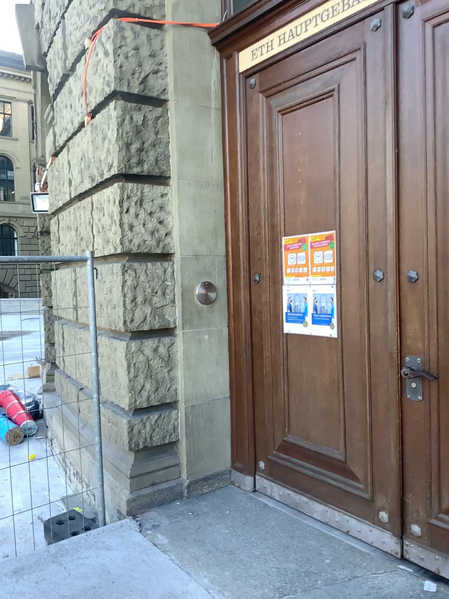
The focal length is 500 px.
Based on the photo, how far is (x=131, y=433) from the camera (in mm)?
3242

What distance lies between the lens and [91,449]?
3736 mm

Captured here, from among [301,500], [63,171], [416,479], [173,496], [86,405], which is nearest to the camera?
[416,479]

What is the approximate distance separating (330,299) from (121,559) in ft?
5.93

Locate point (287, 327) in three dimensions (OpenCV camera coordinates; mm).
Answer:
(406, 219, 3139)

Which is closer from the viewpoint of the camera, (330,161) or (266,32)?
(330,161)

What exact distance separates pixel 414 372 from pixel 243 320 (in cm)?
129

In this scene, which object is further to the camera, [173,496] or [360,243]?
[173,496]

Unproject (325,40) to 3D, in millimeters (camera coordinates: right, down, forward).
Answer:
(566, -1410, 2760)

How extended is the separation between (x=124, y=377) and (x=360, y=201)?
1.80 m

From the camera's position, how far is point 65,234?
4297 mm

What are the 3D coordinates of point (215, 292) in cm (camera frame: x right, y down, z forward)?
(-6, 0, 345)

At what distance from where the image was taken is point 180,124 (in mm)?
3357

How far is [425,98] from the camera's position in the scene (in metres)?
2.32

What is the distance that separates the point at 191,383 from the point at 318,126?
1.84 meters

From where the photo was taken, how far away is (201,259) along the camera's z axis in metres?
3.41

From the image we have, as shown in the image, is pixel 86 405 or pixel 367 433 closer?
pixel 367 433

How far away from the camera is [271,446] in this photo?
3.29 meters

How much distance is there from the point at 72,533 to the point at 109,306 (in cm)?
153

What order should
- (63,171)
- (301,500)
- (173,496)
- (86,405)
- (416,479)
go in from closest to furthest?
1. (416,479)
2. (301,500)
3. (173,496)
4. (86,405)
5. (63,171)

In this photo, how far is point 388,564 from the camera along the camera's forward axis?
8.16ft

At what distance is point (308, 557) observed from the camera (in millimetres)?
2592

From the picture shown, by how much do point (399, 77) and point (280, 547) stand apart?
2.50m
